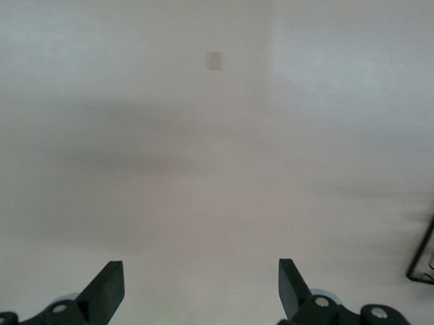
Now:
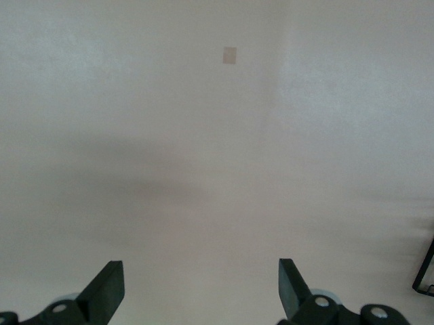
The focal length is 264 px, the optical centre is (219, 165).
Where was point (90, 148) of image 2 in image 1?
[82, 163]
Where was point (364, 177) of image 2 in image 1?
[358, 176]
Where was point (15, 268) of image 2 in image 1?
[25, 278]
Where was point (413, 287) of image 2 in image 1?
[406, 276]
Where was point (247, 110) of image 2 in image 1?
[237, 116]
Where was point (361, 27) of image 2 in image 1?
[353, 22]
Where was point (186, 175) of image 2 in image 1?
[180, 183]
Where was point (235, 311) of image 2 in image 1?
[237, 305]
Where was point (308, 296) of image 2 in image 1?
on the gripper
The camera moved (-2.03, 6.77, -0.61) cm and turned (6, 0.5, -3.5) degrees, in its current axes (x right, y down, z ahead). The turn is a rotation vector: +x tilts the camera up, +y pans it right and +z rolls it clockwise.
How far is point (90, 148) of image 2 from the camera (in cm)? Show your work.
Same point in image 1: (82, 163)
Lens distortion: small
Corrected for the turn = (82, 163) rotated by (-6, -0.5, 3.5) degrees = (78, 182)
Parallax in y = 182 − 148 = 34 px
Pixels from centre = 182 − 165 = 17 px
Depth = (focal length × move down − pixels from centre × move ahead) / parallax = (264 × 6.77 − 17 × (-0.61)) / 34 = (1787.28 − (-10.37)) / 34 = 1797.65 / 34 = 52.9 cm
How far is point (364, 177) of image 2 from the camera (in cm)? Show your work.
Same point in image 1: (358, 176)
Lens distortion: small
Corrected for the turn = (358, 176) rotated by (-6, -0.5, 3.5) degrees = (355, 212)
Parallax in y = 212 − 177 = 35 px
Pixels from centre = 212 − 165 = 47 px
Depth = (focal length × move down − pixels from centre × move ahead) / parallax = (264 × 6.77 − 47 × (-0.61)) / 35 = (1787.28 − (-28.67)) / 35 = 1815.95 / 35 = 51.9 cm
